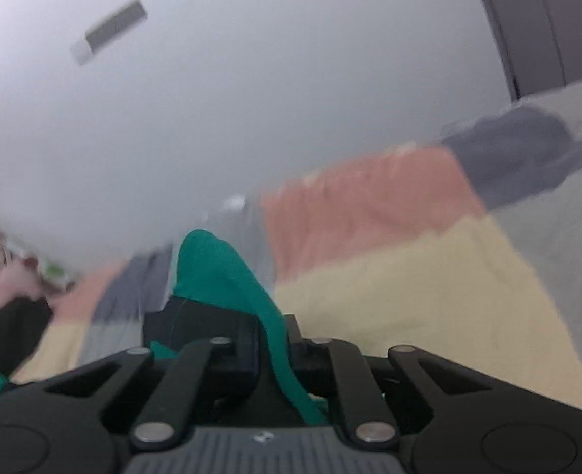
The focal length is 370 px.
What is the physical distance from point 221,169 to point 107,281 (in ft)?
3.35

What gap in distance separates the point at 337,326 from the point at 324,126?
1279mm

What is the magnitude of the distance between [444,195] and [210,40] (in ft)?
4.00

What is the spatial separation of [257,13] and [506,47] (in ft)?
3.30

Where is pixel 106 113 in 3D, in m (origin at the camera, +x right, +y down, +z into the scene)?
(-0.740, -0.498, 1.341)

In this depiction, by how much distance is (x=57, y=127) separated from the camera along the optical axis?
4.366 ft

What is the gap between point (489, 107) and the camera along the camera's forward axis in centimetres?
145.4

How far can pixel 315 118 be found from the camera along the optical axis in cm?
144.2

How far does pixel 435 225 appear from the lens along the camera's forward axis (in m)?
0.33

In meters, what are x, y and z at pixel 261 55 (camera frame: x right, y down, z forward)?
(-0.102, -0.679, 1.299)

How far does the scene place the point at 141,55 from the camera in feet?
4.08

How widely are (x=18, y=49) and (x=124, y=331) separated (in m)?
1.47

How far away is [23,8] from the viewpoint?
1041mm

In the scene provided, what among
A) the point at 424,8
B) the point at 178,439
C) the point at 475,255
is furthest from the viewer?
the point at 424,8

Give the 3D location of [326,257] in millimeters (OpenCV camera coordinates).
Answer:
(35, 19, 366)

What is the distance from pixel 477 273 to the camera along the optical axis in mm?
269

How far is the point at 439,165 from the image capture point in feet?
1.24

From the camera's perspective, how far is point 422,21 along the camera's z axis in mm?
1263

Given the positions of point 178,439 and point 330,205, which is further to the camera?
point 330,205

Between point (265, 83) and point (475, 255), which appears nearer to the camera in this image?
point (475, 255)

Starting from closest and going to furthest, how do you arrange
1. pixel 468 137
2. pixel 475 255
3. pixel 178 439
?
pixel 178 439 → pixel 475 255 → pixel 468 137

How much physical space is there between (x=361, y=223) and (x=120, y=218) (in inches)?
57.80
